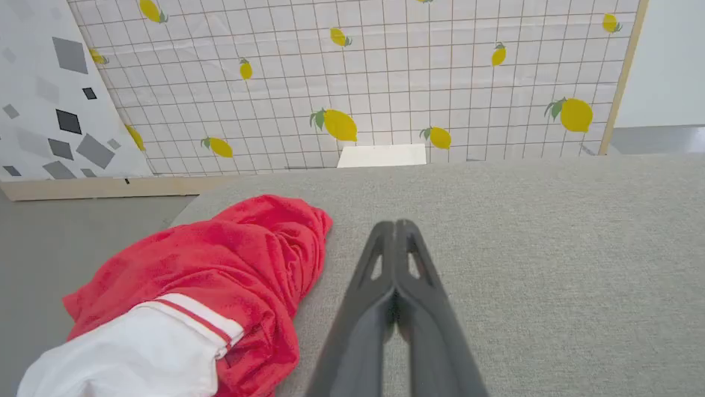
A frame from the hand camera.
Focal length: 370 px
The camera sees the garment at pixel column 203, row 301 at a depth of two hundred forty-one millimetres.
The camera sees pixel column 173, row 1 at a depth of eight hundred fifty-five millimetres.
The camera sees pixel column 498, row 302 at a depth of two hundred sixty-four millimetres.
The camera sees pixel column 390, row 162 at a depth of nine hundred thirty-seven millimetres.
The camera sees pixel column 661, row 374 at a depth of two hundred two millimetres.
